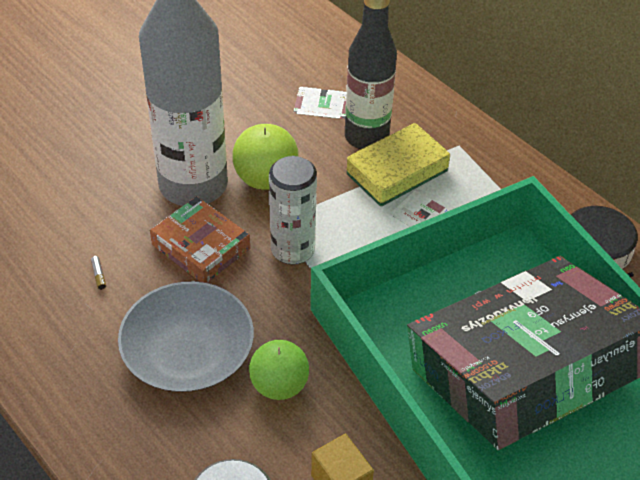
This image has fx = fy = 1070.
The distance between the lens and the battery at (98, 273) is 1.2 meters.
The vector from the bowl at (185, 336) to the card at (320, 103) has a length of 0.4 meters.
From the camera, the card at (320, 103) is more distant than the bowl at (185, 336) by 0.3 meters.
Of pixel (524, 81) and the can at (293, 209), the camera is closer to the can at (293, 209).
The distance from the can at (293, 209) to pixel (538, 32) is 0.7 meters.
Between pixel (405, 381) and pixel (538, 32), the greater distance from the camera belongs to pixel (538, 32).
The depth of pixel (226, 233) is 1.3 meters.
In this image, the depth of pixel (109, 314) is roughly 1.2 meters.
